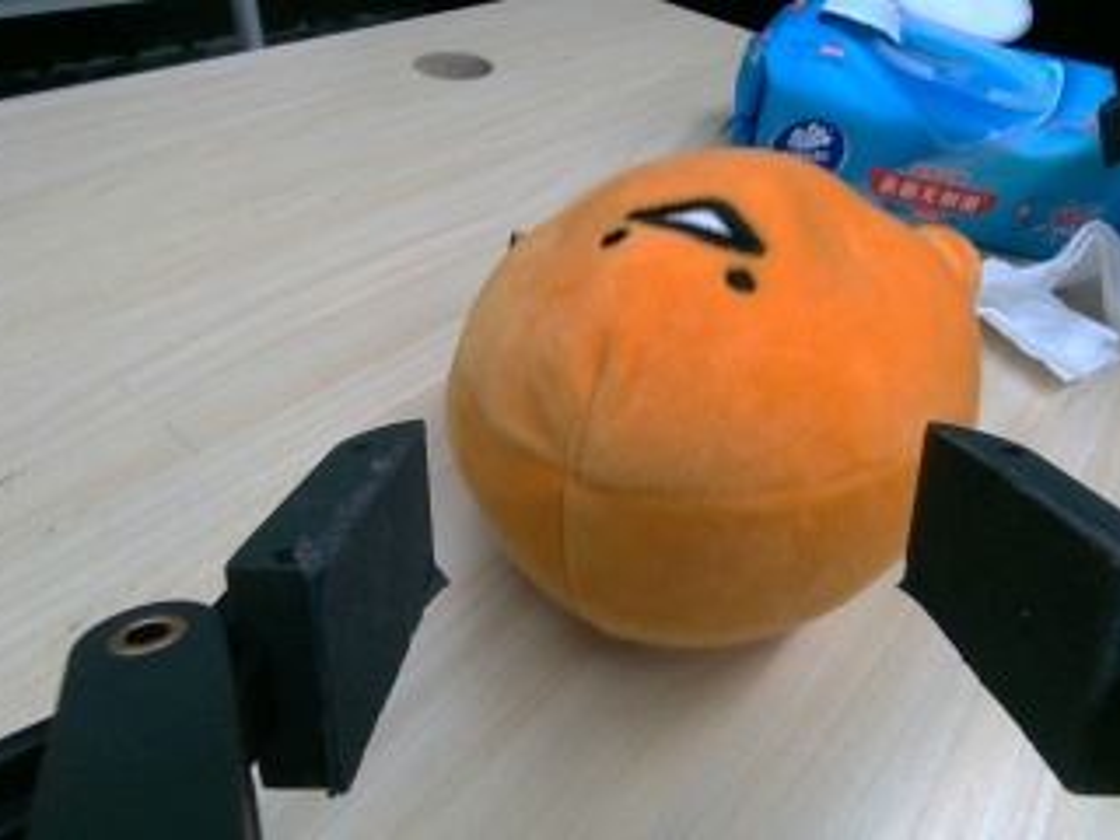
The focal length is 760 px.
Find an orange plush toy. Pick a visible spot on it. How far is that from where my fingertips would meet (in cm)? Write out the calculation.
Where the fingertips would meet: pixel (674, 464), depth ≈ 11.2 cm
Orange plush toy: pixel (715, 351), depth ≈ 13.2 cm
Ahead = object depth - fingertip depth = 13.2 - 11.2 = 2.0 cm
Right of the fingertips ≈ 0.9 cm
Down from the fingertips ≈ -1.8 cm
Straight-line distance = √(ahead² + right² + down²) = √(2.0² + 0.9² + (-1.8)²) = 2.8 cm
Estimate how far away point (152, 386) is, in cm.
24.6
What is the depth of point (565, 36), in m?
0.537
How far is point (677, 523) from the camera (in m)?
0.134
